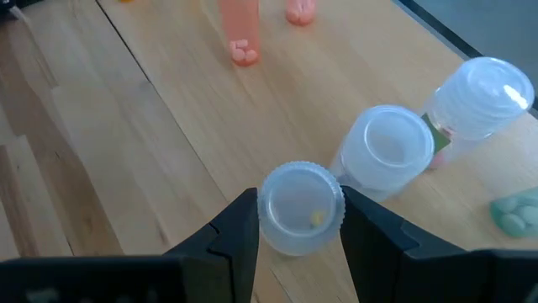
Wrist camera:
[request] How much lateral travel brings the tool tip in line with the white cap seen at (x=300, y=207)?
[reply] left 0.1 centimetres
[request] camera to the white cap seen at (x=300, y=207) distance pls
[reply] 9.8 centimetres
